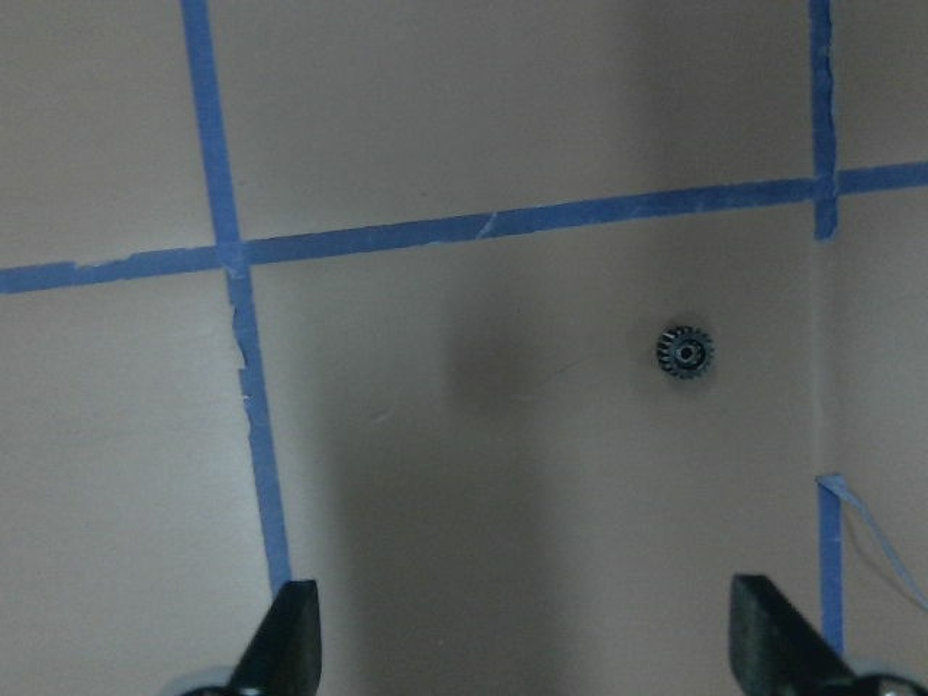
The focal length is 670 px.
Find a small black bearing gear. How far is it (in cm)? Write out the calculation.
Position in the image: (685, 347)
Endpoints: (657, 353), (714, 353)
Apparent size = 714 - 657 = 57 px
Actual size ≈ 2.3 cm
Depth = focal length · actual size / apparent size = 670 · 2.3 / 57 = 27.0 cm
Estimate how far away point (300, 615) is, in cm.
13.1
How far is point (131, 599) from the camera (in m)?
0.293
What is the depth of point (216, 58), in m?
0.262
